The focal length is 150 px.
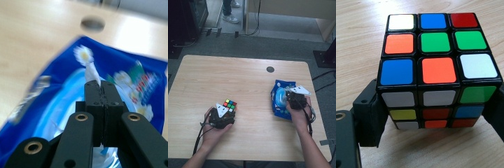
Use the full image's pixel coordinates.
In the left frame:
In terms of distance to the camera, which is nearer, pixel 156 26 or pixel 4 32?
pixel 4 32

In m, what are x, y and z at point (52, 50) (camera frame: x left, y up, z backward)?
(0.054, 0.058, -0.260)

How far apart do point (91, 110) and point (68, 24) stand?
0.274 m

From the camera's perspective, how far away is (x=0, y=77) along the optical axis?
0.705ft

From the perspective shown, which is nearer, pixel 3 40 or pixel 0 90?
pixel 0 90

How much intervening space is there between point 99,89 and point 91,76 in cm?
3.1

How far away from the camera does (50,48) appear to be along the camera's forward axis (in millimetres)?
262

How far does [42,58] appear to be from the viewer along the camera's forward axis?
0.803 feet

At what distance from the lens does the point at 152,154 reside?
0.161 feet

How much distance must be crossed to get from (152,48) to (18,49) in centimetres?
24.2

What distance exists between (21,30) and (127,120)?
28.1cm

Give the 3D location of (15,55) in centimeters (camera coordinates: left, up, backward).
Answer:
(11.0, 4.7, -24.4)

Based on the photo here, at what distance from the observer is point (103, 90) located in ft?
0.306

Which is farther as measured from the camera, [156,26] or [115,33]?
[156,26]

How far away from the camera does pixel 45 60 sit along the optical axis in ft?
0.796

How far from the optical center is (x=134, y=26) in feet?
1.088

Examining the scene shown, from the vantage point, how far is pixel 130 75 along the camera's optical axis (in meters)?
0.185
